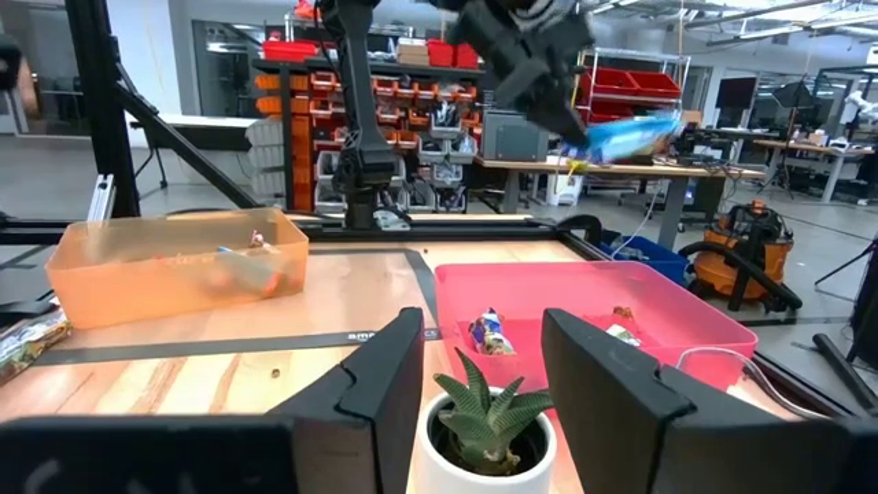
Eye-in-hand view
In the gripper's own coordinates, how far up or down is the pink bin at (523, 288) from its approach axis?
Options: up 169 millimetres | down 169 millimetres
down 169 millimetres
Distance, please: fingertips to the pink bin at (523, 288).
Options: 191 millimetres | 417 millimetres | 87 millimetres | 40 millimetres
417 millimetres
